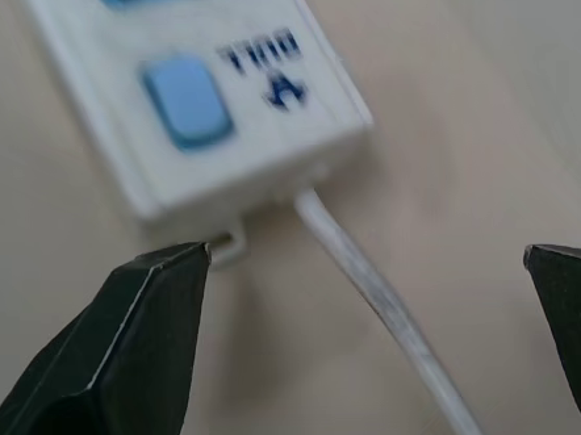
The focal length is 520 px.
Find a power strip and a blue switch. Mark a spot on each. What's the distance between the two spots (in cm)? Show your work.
Power strip: at (217, 99), depth ≈ 12.0 cm
Blue switch: at (179, 83), depth ≈ 11.8 cm
Difference across the image ≈ 0.9 cm
Depth difference = 12.0 − 11.8 = 0.2 cm
Total distance = √(difference across the image² + depth difference²) = √(0.9² + 0.2²) = 0.9 cm
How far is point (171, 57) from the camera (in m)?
0.122
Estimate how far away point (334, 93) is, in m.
0.135
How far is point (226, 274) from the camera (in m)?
0.136
